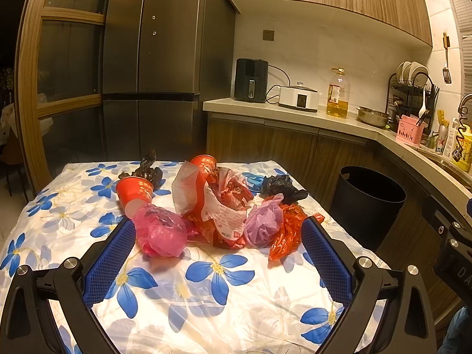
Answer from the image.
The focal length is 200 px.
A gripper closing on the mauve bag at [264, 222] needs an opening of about 5.9 centimeters.
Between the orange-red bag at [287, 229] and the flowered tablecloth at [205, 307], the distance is 18.9 centimeters.
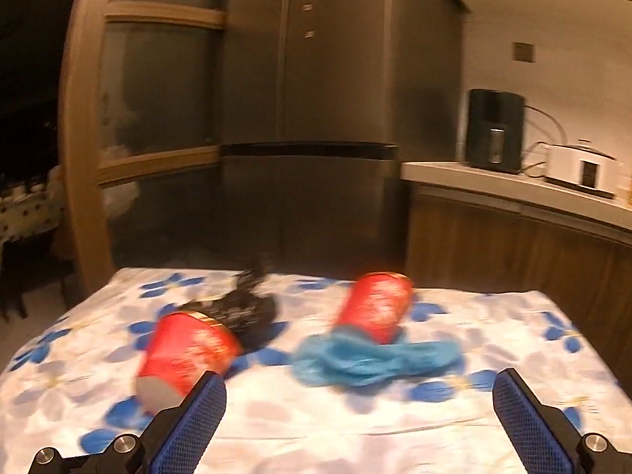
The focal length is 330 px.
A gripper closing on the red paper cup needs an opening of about 5.9 centimeters.
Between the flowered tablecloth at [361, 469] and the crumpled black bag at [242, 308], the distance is 19.5 centimeters.
